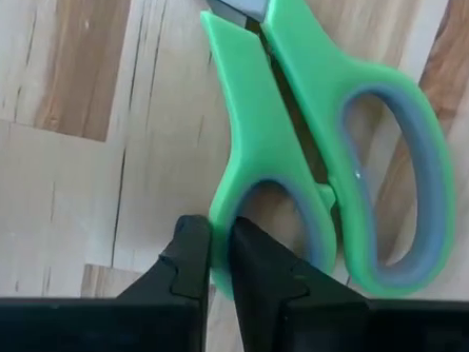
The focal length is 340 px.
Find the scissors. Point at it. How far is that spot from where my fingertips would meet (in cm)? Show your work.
Where the fingertips would meet: at (226, 232), depth ~ 11.0 cm
Scissors: at (329, 76), depth ~ 9.6 cm
Ahead = object depth - fingertip depth = 9.6 - 11.0 = -1.4 cm
Right of the fingertips ~ 2.8 cm
Down from the fingertips ~ -4.6 cm
Distance = sqrt(ahead**2 + right**2 + down**2) = sqrt((-1.4)**2 + 2.8**2 + (-4.6)**2) = 5.6 cm
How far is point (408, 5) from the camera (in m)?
0.095
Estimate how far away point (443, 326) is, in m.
0.035
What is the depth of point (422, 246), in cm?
10.8
